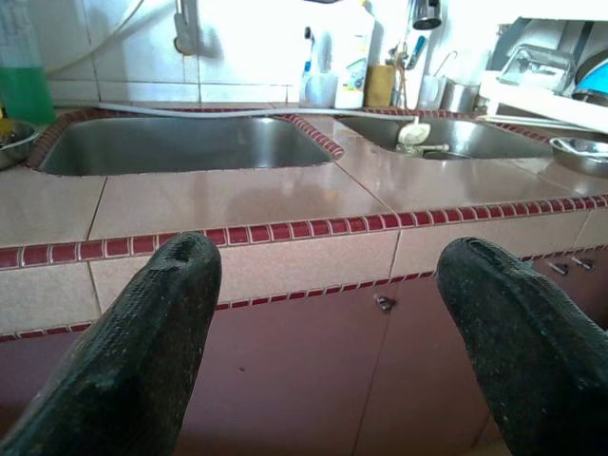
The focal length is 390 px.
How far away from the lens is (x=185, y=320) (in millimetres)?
75

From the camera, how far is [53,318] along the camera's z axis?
313 mm

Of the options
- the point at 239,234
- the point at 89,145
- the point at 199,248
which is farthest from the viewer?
the point at 89,145

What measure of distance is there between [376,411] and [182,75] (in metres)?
0.730

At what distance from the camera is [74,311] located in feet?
1.036

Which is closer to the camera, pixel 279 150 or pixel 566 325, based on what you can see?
pixel 566 325

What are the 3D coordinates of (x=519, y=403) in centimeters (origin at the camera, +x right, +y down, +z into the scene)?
(3.9, 3.2, 6.9)

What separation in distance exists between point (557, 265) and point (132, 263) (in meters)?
0.618

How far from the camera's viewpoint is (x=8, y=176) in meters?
0.399

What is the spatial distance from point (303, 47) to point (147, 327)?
750mm

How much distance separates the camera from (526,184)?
507 mm

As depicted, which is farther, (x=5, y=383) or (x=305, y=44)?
(x=305, y=44)

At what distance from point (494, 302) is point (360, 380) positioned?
0.566 meters

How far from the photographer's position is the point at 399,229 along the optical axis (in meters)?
0.384

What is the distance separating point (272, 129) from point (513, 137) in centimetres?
52.1

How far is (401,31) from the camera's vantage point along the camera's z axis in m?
0.868

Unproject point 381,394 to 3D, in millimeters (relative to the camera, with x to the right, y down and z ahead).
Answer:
(124, 281, 640)

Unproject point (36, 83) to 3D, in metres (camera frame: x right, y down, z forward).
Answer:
(-0.387, -0.206, 0.542)

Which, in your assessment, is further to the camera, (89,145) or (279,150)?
(279,150)

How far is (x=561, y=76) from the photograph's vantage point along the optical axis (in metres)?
0.777

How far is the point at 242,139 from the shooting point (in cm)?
77.1

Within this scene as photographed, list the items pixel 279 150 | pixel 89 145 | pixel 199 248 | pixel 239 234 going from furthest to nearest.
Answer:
1. pixel 279 150
2. pixel 89 145
3. pixel 239 234
4. pixel 199 248

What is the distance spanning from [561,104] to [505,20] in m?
0.291
